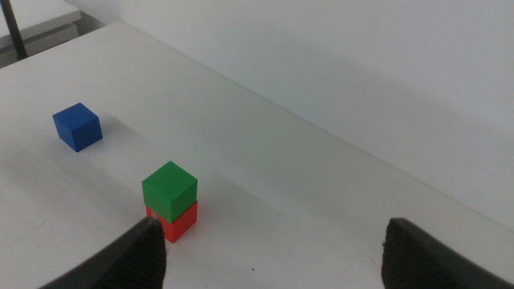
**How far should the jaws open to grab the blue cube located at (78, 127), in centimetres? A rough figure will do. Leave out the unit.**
8

